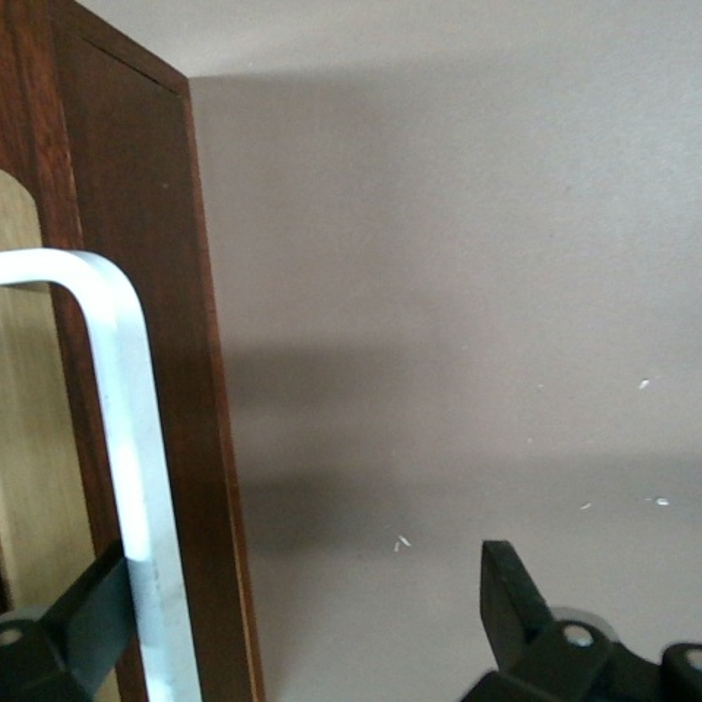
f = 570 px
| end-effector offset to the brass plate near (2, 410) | 73 mm left, 52 mm up, 25 mm back. |
